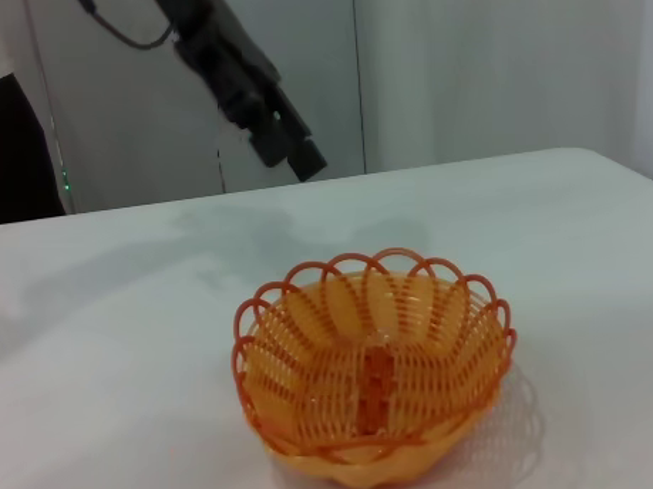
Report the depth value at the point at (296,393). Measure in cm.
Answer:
40.5cm
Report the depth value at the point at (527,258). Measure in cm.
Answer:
61.4cm
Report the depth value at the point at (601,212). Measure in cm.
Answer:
68.7cm
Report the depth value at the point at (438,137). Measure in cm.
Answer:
165.1cm
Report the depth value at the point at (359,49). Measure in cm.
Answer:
210.0cm
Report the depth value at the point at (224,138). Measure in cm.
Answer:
201.5cm
